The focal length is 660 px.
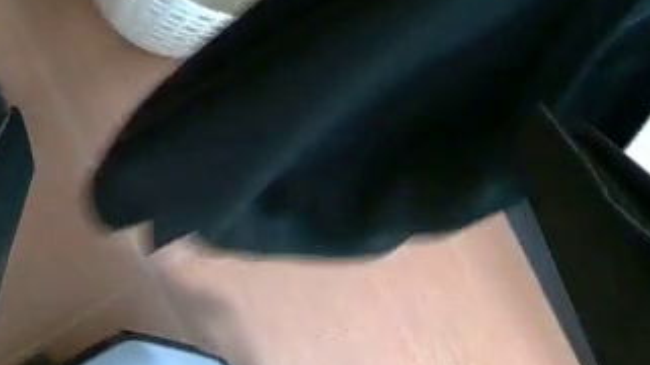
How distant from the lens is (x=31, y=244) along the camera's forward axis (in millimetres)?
1089

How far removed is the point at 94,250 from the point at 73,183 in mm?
126

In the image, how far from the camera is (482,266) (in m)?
1.556

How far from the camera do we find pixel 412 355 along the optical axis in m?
1.420

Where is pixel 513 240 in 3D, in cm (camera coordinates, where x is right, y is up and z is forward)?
(42.8, -13.3, 161.7)

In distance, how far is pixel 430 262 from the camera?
58.63 inches

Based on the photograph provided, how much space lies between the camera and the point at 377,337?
1387 mm

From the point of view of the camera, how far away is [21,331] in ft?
3.473

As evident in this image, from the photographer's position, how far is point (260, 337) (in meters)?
1.263

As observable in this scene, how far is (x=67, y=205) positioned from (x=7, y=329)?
0.233 meters

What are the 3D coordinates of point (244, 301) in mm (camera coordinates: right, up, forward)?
(-159, -226, 1260)

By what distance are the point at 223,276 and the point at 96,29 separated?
0.536 meters

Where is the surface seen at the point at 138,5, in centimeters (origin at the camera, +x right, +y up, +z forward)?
(-31.4, 29.8, 106.4)

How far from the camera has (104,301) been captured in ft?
3.721

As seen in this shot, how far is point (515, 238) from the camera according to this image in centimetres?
161.8
